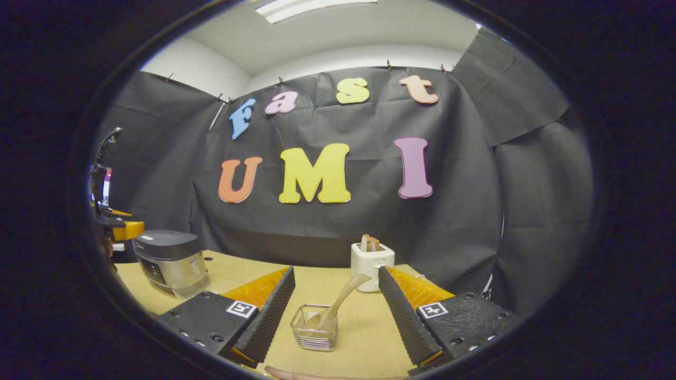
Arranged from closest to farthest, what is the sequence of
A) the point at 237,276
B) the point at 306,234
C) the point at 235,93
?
the point at 237,276, the point at 306,234, the point at 235,93

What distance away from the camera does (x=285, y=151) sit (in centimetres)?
82.4

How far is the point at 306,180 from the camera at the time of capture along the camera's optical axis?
2.579 ft

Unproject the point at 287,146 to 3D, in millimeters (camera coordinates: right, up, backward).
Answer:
(-259, 349, -835)

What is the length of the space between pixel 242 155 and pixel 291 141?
1.122 ft

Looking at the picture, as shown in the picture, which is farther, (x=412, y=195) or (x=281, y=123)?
(x=281, y=123)

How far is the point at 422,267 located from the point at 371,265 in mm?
368

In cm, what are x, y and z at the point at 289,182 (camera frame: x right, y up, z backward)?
(-22.7, 12.3, -80.4)

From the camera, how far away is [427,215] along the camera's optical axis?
26.75 inches

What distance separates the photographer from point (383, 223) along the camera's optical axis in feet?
2.353

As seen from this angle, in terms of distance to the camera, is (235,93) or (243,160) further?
(235,93)

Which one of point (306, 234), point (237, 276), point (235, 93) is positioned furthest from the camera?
point (235, 93)

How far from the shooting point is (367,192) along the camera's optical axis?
0.725 metres

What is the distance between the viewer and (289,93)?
0.877 meters

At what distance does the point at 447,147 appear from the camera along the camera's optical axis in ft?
2.071

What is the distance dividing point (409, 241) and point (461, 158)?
19.39 inches

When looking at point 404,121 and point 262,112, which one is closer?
point 404,121

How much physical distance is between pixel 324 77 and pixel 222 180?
982mm

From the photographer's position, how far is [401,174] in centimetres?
69.2

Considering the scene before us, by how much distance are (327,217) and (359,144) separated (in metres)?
0.400

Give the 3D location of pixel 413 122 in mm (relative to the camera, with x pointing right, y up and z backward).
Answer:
(360, 439, -674)

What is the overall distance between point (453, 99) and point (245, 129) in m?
1.250

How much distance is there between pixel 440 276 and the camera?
2.038ft
